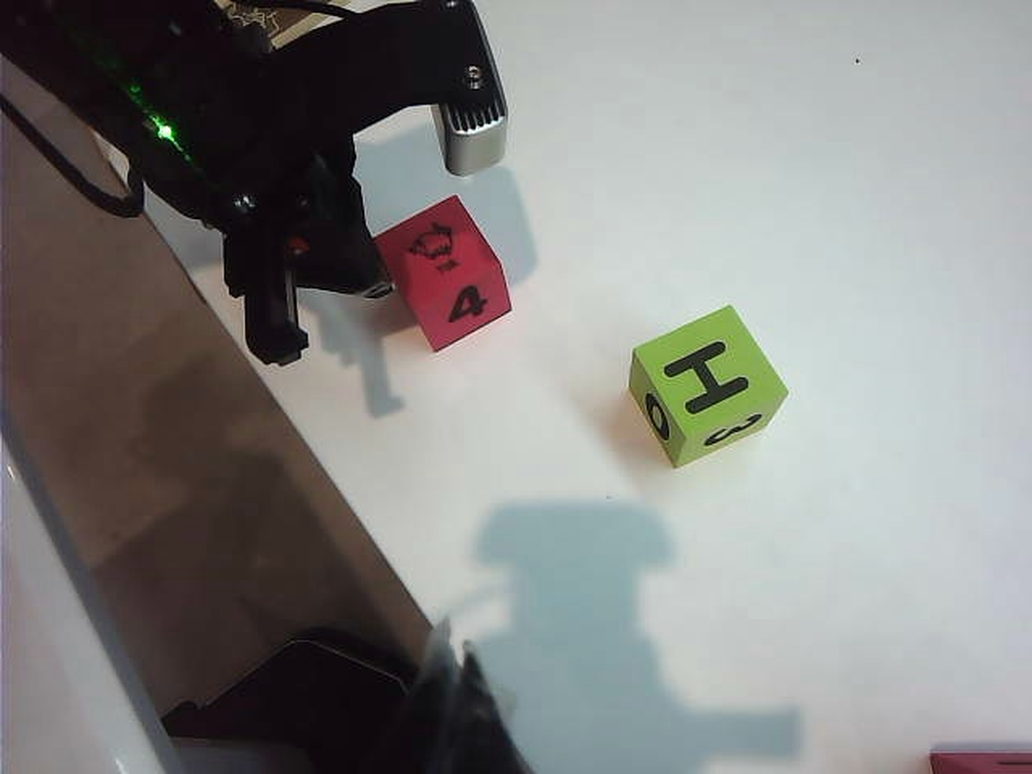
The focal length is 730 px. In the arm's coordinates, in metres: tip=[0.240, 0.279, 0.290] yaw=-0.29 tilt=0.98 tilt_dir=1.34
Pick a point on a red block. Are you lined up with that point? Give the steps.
Red block: at (442, 265)
Spot straight below the gripper: (556, 707)
Error right in the image ≈ -0.055 m
Error up in the image ≈ 0.200 m
Image right, in the arm's axes = (cos(yaw), sin(yaw)) = (cos(-0.29), sin(-0.29)) = (0.958, -0.286)
Image up, in the arm's axes = (-sin(yaw), cos(yaw)) = (0.286, 0.958)
Move = error right · image right + error up · image up = -0.055 · (0.958, -0.286) + 0.200 · (0.286, 0.958) = (0.005, 0.207) m
Goal = tip + move = (0.240, 0.279) + (0.005, 0.207) = (0.245, 0.486) m
Length of the move = √(0.005² + 0.207²) = 0.207 m
Lined up (within 0.02 m)? 0.207 ≥ 0.02, so no
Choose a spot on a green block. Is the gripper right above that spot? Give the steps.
Green block: at (707, 387)
Spot straight below the gripper: (556, 707)
Error right in the image ≈ 0.069 m
Error up in the image ≈ 0.132 m
Image right, in the arm's axes = (cos(yaw), sin(yaw)) = (cos(-0.29), sin(-0.29)) = (0.958, -0.286)
Image up, in the arm's axes = (-sin(yaw), cos(yaw)) = (0.286, 0.958)
Move = error right · image right + error up · image up = 0.069 · (0.958, -0.286) + 0.132 · (0.286, 0.958) = (0.104, 0.107) m
Goal = tip + move = (0.240, 0.279) + (0.104, 0.107) = (0.344, 0.386) m
Length of the move = √(0.104² + 0.107²) = 0.149 m
Lined up (within 0.02 m)? 0.149 ≥ 0.02, so no
